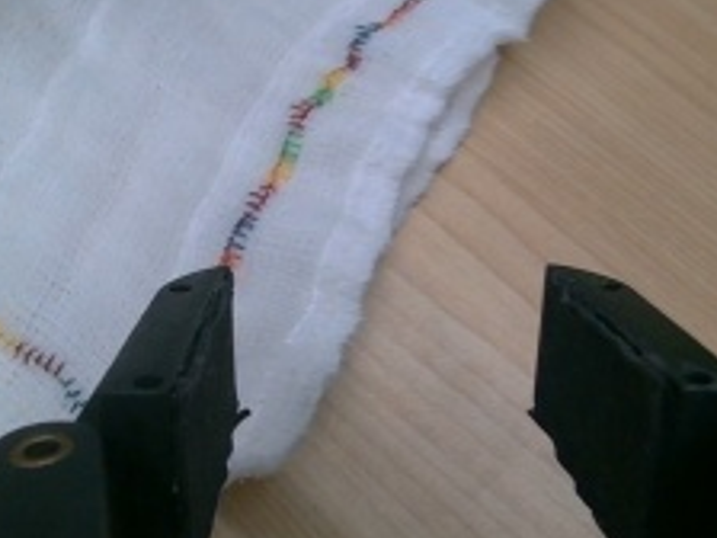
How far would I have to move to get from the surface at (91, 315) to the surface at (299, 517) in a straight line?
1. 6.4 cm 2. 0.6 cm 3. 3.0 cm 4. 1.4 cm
1. 6.4 cm

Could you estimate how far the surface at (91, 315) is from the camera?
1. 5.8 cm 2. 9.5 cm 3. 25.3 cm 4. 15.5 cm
4. 15.5 cm

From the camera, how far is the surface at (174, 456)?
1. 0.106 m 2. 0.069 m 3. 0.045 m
2. 0.069 m

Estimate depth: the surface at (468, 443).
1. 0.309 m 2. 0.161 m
2. 0.161 m

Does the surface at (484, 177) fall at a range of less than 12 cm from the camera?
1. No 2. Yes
1. No

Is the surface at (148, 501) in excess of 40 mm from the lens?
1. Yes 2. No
1. Yes

